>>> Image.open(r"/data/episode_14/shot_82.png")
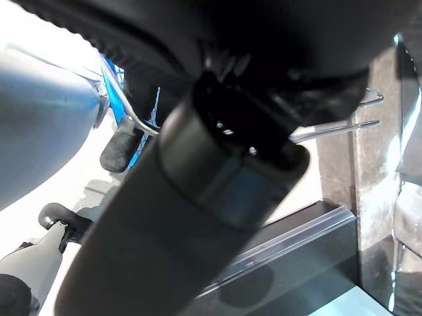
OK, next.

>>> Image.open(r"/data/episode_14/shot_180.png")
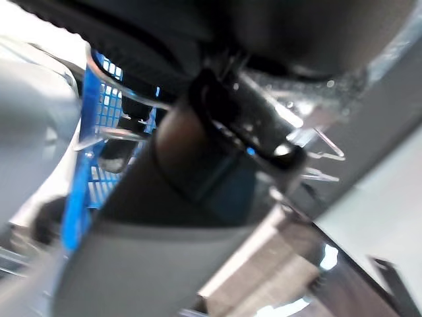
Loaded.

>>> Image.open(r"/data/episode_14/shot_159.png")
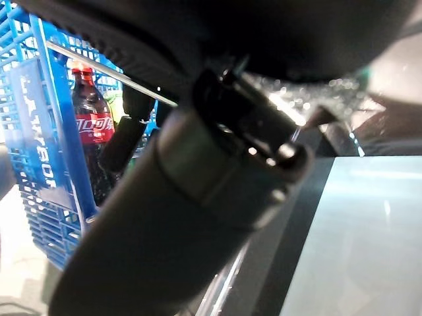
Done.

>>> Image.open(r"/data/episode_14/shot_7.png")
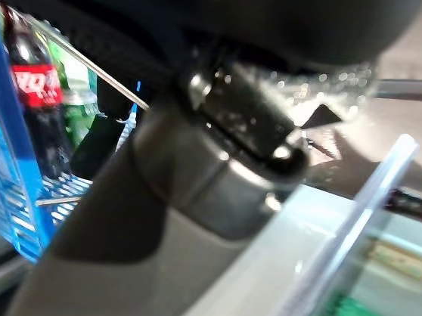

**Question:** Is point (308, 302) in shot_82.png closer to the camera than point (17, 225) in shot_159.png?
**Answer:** Nope.

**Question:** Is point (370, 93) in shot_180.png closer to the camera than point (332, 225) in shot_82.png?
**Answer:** Yep.

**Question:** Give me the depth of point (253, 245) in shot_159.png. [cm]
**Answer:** About 58.3 cm.

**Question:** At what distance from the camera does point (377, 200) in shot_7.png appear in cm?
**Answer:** About 46.5 cm.

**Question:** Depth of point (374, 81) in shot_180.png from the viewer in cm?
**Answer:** About 43.5 cm.

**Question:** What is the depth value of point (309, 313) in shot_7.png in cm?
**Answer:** About 31.9 cm.

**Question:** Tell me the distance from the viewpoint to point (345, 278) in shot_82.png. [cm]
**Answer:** About 65.8 cm.

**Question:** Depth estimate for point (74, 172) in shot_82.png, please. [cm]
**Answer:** About 48.2 cm.

